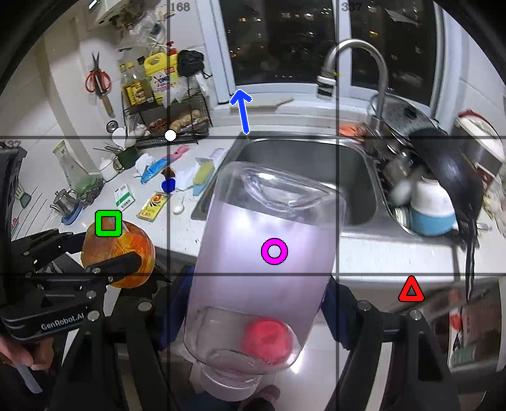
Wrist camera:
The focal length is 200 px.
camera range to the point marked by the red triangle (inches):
11
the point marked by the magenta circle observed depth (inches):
3
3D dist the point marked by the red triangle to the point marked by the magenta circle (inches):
15
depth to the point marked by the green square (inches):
5
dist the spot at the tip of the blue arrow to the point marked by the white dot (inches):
13
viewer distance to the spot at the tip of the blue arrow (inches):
27
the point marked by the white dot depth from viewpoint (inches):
26
